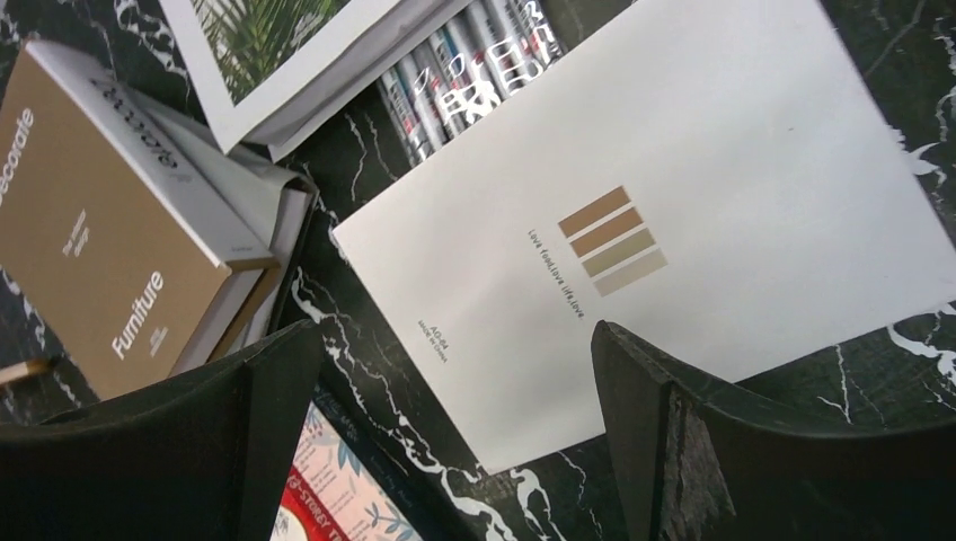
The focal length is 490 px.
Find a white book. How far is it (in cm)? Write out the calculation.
Location: (679, 197)
Opposite edges: (413, 360), (875, 107)
Span in the image = √((875 − 413)² + (360 − 107)²) = 527 px
Physical span ≈ 21.7 cm
Distance from the camera = focal length × physical span / span in the image = 490 × 21.7 / 527 = 20.2 cm
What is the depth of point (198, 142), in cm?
32.4
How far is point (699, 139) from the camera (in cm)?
18.7
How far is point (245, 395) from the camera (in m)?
0.101
